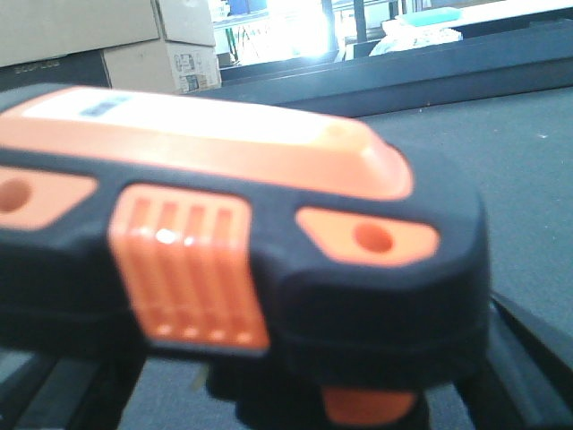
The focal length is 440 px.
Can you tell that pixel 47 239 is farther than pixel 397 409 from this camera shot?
No

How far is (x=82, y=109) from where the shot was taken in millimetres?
90

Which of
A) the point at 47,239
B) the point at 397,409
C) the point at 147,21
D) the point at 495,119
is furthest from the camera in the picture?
the point at 147,21

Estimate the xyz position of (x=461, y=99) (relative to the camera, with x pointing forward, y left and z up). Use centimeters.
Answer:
(66.3, -26.1, 14.8)

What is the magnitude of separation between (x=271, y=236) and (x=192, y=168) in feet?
0.069

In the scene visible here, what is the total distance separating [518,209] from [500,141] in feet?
0.533

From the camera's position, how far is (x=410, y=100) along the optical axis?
67.5cm

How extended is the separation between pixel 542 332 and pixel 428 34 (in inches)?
56.76

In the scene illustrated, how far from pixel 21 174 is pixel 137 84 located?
73.8 cm

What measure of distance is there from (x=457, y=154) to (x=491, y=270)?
0.715 ft

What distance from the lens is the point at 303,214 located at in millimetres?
69

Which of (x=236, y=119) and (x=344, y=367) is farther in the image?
(x=236, y=119)

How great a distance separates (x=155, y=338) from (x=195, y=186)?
0.024 metres

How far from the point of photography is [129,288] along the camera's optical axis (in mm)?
62

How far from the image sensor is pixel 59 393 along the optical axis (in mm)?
76

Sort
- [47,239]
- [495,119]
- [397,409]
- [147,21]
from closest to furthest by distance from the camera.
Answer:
1. [47,239]
2. [397,409]
3. [495,119]
4. [147,21]

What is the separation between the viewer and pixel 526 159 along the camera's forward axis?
1.476 feet

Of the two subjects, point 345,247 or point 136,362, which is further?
point 136,362

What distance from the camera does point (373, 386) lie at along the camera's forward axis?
0.063m

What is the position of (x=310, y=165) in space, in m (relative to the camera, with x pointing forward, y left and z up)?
(0.078, -0.004, 0.006)

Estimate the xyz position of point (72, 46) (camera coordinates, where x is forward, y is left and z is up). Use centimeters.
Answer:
(73.6, 34.9, 25.2)

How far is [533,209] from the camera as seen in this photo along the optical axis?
0.367m

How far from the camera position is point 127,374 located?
0.091m
